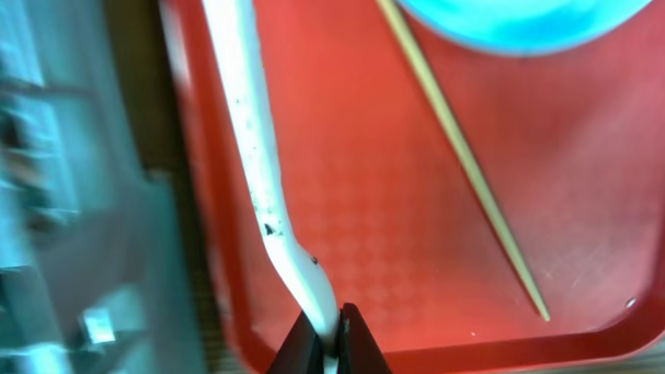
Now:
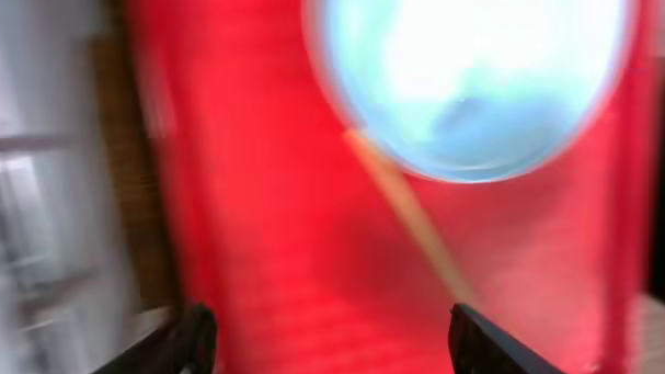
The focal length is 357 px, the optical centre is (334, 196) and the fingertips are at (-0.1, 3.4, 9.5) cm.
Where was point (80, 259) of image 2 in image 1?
[66, 76]
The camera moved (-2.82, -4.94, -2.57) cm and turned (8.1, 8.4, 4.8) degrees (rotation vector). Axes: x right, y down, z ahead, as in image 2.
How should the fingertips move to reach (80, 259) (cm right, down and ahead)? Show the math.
In image 1: (66, 76)
Lens distortion: small
With the camera's turn undone = (66, 76) rotated by (-8.1, -8.4, -4.8) degrees = (-23, 145)
Shift in y = 145 - 259 = -114 px
Pixels from centre = 145 - 196 = -51 px
Depth = (focal length · move down - pixels from centre · move ahead) / shift = (357 · (-4.94) - (-51) · (-2.57)) / (-114) = (-1763.58 - 131.07) / (-114) = -1894.65 / (-114) = 16.6 cm
Right of the camera ≈ -12.0 cm
Down from the camera ≈ 3.0 cm
Offset = (right, down, depth) - fingertips = (-12.0, 3.0, 16.6) - (-0.1, 3.4, 9.5) = (-11.9, -0.4, 7.1) cm
Between the fingers? no
